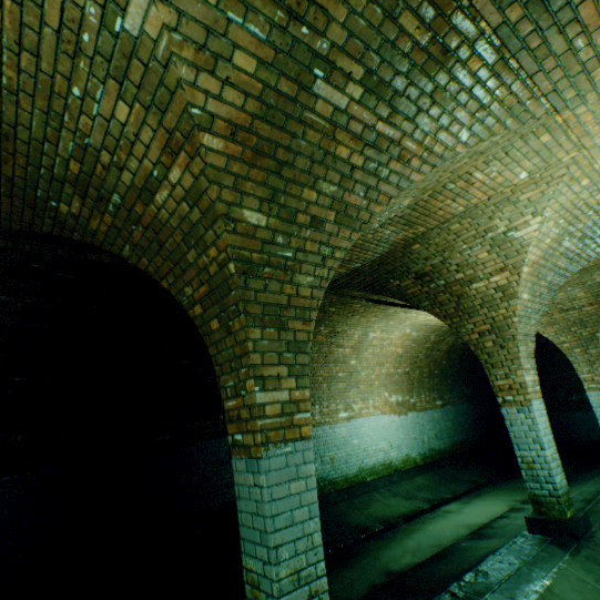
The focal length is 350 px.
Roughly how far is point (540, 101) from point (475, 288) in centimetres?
312

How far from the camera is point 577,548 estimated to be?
15.3 ft

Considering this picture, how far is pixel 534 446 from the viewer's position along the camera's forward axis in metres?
5.52

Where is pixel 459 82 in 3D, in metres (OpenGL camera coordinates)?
(1.20, 1.63, -2.82)

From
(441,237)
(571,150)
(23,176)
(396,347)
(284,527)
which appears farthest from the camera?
(396,347)

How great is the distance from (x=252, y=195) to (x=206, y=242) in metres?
0.48

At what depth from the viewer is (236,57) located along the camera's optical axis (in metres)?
2.06

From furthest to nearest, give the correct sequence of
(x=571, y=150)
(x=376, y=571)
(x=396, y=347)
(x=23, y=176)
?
1. (x=396, y=347)
2. (x=376, y=571)
3. (x=571, y=150)
4. (x=23, y=176)

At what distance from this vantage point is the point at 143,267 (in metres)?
3.29

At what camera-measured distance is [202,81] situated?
2.04 m

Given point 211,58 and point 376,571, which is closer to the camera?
point 211,58

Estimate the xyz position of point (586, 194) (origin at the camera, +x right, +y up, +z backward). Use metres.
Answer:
(3.63, 1.33, -4.77)

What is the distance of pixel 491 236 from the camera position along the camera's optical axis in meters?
5.18

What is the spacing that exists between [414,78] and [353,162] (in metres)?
0.67

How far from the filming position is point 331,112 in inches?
99.9

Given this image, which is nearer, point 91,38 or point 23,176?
point 91,38

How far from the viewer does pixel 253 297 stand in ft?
8.61

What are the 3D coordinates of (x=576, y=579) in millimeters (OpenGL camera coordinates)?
(3112, -3166, -4040)

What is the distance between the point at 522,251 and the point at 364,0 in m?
4.22

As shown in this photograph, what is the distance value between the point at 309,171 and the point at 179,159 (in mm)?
935

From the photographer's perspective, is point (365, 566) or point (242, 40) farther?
point (365, 566)

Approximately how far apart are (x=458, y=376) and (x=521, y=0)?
13794mm

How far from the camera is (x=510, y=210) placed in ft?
15.7
